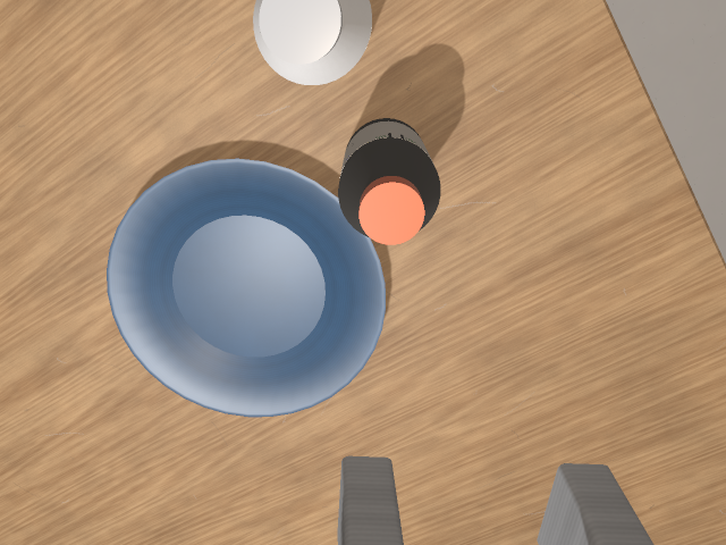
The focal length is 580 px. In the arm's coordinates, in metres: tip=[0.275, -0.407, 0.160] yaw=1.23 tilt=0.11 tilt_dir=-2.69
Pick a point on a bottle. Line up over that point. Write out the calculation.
Bottle: at (388, 182)
Where the gripper would land: (410, 229)
Offset right in the picture ≈ -0.014 m
Offset up in the picture ≈ 0.029 m
Picture right, in the arm's axes = (cos(yaw), sin(yaw)) = (cos(1.23), sin(1.23)) = (0.334, 0.942)
Picture up, in the arm's axes = (-sin(yaw), cos(yaw)) = (-0.942, 0.334)
Move = offset right · picture right + offset up · picture up = -0.014 · (0.334, 0.942) + 0.029 · (-0.942, 0.334) = (-0.032, -0.004) m
Target = tip + move = (0.275, -0.407) + (-0.032, -0.004) = (0.243, -0.411) m
Distance to move = √((-0.032)² + (-0.004)²) = 0.032 m
Lined up before the move (within 0.02 m)? 0.032 ≥ 0.02, so no
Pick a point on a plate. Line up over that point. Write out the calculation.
Plate: at (245, 287)
Where the gripper would land: (410, 229)
Offset right in the picture ≈ -0.106 m
Offset up in the picture ≈ -0.083 m
Picture right, in the arm's axes = (cos(yaw), sin(yaw)) = (cos(1.23), sin(1.23)) = (0.334, 0.942)
Picture up, in the arm's axes = (-sin(yaw), cos(yaw)) = (-0.942, 0.334)
Move = offset right · picture right + offset up · picture up = -0.106 · (0.334, 0.942) + (-0.083) · (-0.942, 0.334) = (0.043, -0.128) m
Target = tip + move = (0.275, -0.407) + (0.043, -0.128) = (0.318, -0.535) m
Distance to move = √(0.043² + (-0.128)²) = 0.135 m
Lined up before the move (within 0.02 m)? 0.135 ≥ 0.02, so no
